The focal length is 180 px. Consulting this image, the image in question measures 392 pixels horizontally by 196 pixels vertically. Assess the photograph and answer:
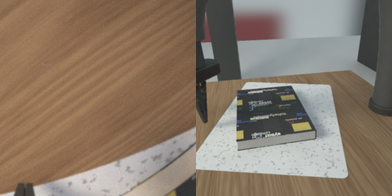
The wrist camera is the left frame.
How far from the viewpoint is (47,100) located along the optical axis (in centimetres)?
9.4

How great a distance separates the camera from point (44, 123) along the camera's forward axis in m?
0.098

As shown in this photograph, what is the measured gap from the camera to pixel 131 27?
0.096m

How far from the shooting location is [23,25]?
0.079 m

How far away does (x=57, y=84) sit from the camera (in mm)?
93

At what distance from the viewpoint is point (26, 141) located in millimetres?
98

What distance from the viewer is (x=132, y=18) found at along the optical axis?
0.095 meters

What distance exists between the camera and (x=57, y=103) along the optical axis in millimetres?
96

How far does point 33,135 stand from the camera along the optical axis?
0.321 feet
